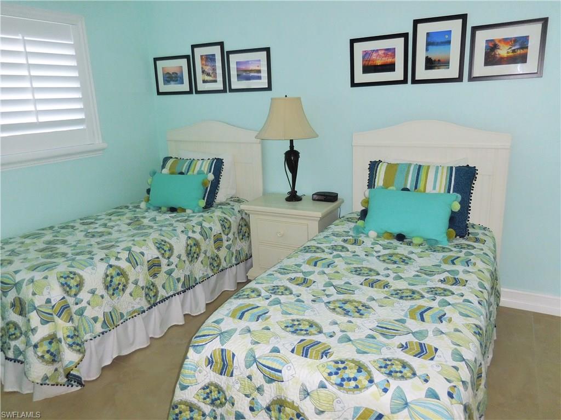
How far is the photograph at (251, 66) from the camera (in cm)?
326.0
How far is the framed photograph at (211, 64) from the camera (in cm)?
342.1
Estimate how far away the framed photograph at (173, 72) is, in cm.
360.6
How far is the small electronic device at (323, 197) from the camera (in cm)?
314.5
